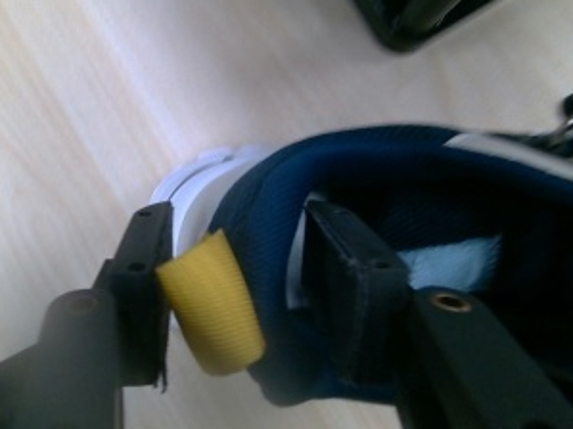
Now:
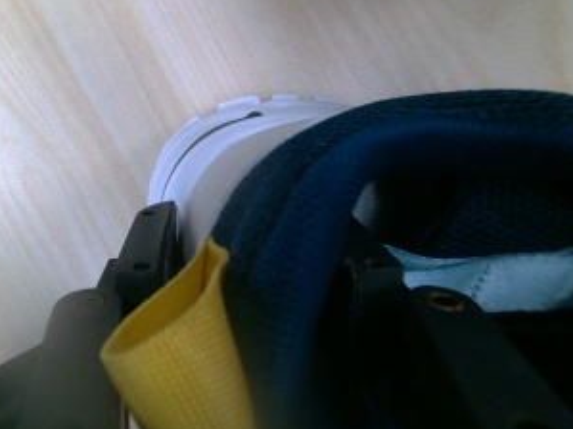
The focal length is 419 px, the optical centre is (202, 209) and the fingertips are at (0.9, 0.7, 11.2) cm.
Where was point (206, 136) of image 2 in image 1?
[189, 178]
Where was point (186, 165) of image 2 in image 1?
[176, 200]
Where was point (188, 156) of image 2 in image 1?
[177, 193]
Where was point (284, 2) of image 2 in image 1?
[245, 79]
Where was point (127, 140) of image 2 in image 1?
[123, 189]
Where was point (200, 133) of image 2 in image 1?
[184, 176]
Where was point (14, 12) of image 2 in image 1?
[30, 90]
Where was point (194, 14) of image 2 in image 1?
[176, 89]
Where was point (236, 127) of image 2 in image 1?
[214, 169]
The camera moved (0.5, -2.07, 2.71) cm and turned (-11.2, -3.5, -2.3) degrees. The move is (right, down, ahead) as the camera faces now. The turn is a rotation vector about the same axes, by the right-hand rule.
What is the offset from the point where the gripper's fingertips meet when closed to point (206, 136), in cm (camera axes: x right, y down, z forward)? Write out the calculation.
Match in image 1: (189, 178)
Lens distortion: small
With the camera's turn undone = (189, 178) rotated by (11.2, 3.5, 2.3) degrees = (218, 93)
Disparity in y = 93 - 136 = -43 px
Pixels from centre = 93 - 209 = -116 px
Depth = (focal length * move down - pixels from centre * move ahead) / disparity = (419 * (-2.07) - (-116) * 2.71) / (-43) = (-867.33 - (-314.36)) / (-43) = -552.97 / (-43) = 12.9 cm
Right of the camera = (x - centre x) * depth / focal length = (206 - 202) * 12.9 / 419 = 0.1 cm
Down from the camera = (y - centre y) * depth / focal length = (136 - 209) * 12.9 / 419 = -2.2 cm
Offset = (right, down, depth) - fingertips = (0.1, -2.2, 12.9) - (0.9, 0.7, 11.2) = (-0.8, -2.9, 1.7) cm
Between the fingers? no
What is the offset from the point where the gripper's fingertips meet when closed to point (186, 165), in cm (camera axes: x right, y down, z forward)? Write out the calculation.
Match in image 1: (176, 200)
Lens distortion: small
With the camera's turn undone = (176, 200) rotated by (11.2, 3.5, 2.3) degrees = (203, 116)
Disparity in y = 116 - 165 = -49 px
Pixels from centre = 116 - 209 = -93 px
Depth = (focal length * move down - pixels from centre * move ahead) / disparity = (419 * (-2.07) - (-93) * 2.71) / (-49) = (-867.33 - (-252.03)) / (-49) = -615.3 / (-49) = 12.6 cm
Right of the camera = (x - centre x) * depth / focal length = (186 - 202) * 12.6 / 419 = -0.5 cm
Down from the camera = (y - centre y) * depth / focal length = (165 - 209) * 12.6 / 419 = -1.3 cm
Offset = (right, down, depth) - fingertips = (-0.5, -1.3, 12.6) - (0.9, 0.7, 11.2) = (-1.4, -2.0, 1.4) cm
Between the fingers? no
